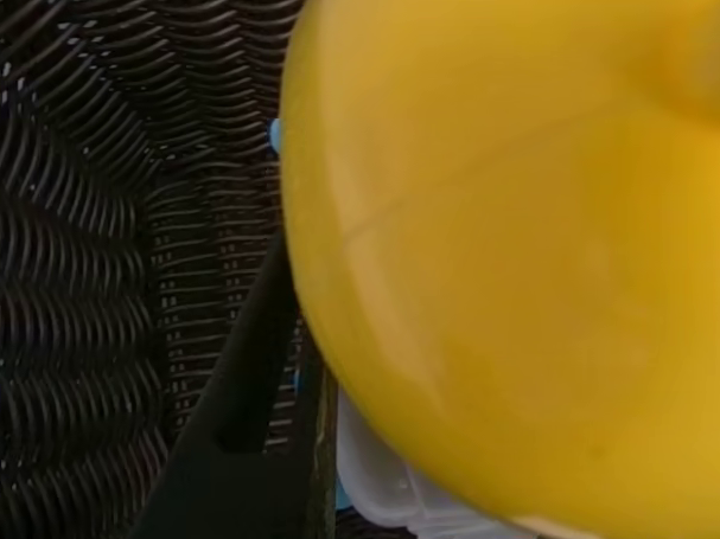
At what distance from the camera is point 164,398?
259mm

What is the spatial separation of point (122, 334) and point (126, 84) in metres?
0.077

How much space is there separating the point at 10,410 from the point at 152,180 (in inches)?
4.37

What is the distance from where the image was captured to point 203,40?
223mm

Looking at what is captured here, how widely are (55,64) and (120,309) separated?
77 millimetres

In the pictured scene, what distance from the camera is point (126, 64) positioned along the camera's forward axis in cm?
22.7

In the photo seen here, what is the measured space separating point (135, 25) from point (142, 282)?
89mm

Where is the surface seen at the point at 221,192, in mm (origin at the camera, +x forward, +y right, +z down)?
(279, -49, -28)

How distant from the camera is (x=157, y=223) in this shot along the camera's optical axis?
0.273 meters

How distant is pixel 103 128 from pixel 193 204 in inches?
1.79

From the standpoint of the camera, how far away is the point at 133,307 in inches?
10.04

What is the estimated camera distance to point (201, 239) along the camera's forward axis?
0.275 meters

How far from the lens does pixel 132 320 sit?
25.2 cm

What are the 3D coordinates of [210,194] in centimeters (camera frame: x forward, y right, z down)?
(27.9, -5.3, -2.7)

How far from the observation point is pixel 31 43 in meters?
0.202

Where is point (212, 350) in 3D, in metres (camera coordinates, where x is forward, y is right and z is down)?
(0.267, -0.050, 0.027)

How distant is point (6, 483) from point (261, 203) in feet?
0.440

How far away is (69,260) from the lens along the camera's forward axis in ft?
0.737
